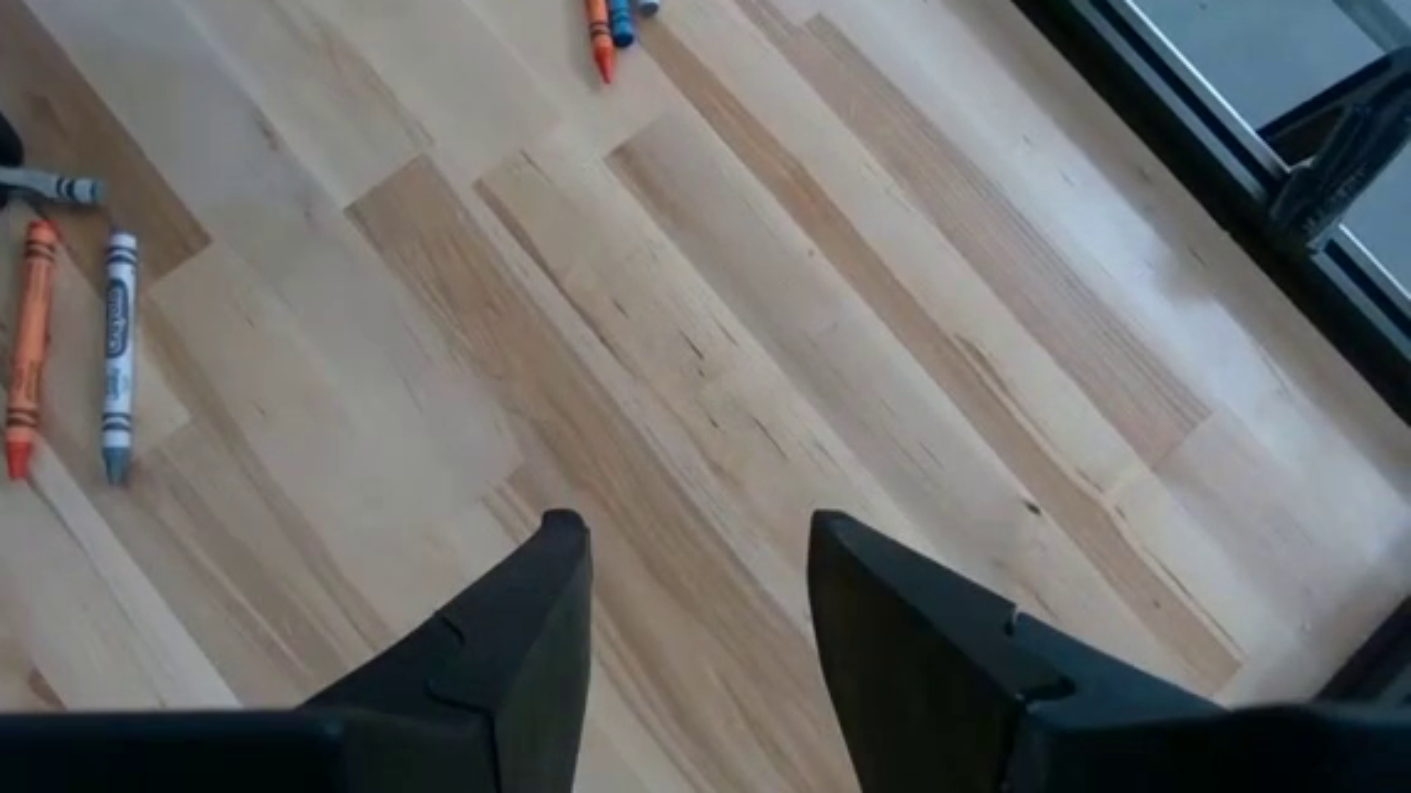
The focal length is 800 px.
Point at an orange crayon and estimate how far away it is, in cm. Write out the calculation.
Pixel: (23, 394)
Opposite edges: (15, 478), (43, 223)
Size in pixels = √((43 - 15)² + (478 - 223)²) = 257 px
Actual size ≈ 9.2 cm
Depth = focal length · actual size / size in pixels = 800 · 9.2 / 257 = 28.6 cm
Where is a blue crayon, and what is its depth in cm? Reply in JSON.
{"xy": [623, 25], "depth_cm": 31.5}
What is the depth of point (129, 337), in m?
0.283
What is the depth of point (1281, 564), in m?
0.308
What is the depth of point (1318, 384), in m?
0.322
